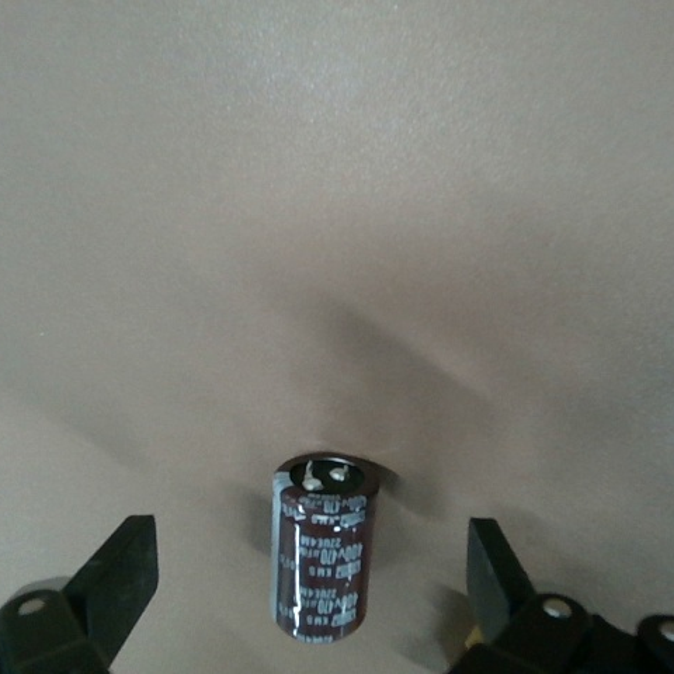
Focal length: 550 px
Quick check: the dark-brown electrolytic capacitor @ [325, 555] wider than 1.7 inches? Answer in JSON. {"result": false}
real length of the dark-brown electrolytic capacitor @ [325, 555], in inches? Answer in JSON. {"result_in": 2.1}
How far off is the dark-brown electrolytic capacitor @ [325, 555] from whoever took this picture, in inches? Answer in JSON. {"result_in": 5.7}
